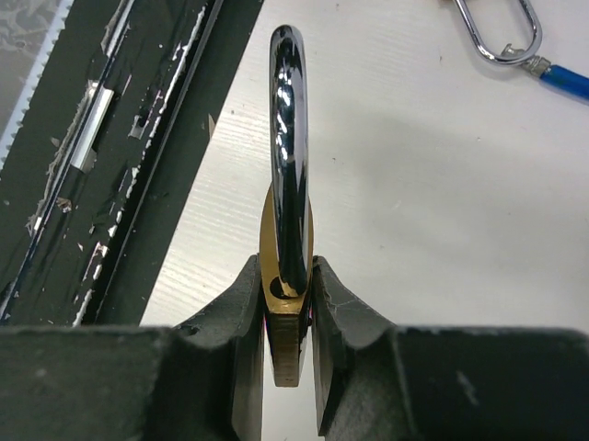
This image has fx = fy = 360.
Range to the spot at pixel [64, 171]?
0.288m
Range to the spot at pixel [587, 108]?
0.253m
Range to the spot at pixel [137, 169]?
0.283m
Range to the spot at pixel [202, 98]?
0.303m
